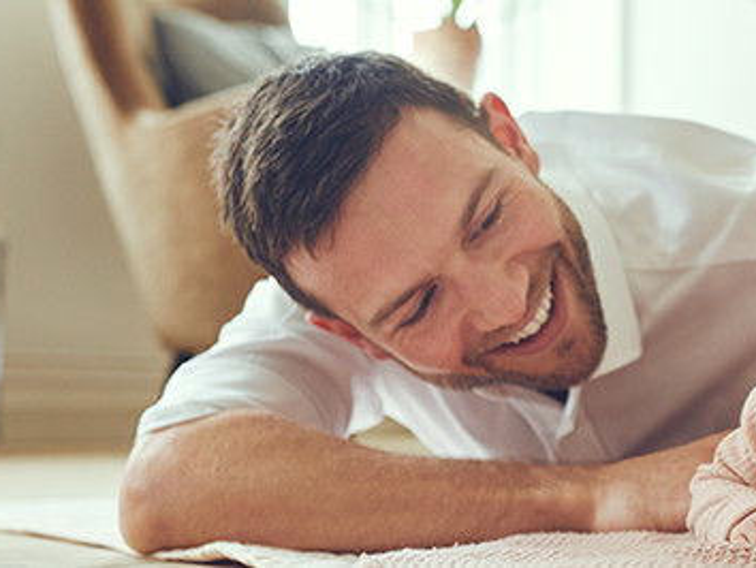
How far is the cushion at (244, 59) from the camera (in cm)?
250.6
